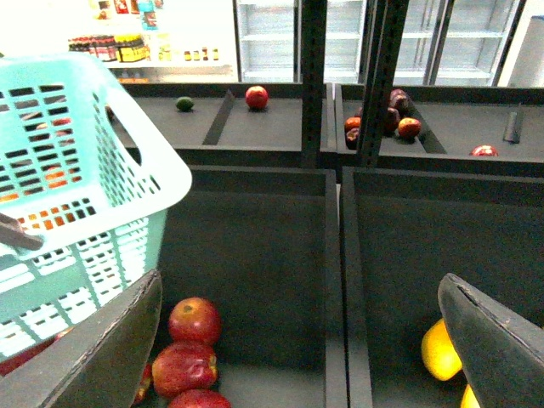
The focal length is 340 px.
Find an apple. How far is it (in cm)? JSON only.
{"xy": [184, 367], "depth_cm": 45.1}
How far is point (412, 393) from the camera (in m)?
0.453
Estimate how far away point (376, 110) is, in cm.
81.3
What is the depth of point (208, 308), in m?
0.533
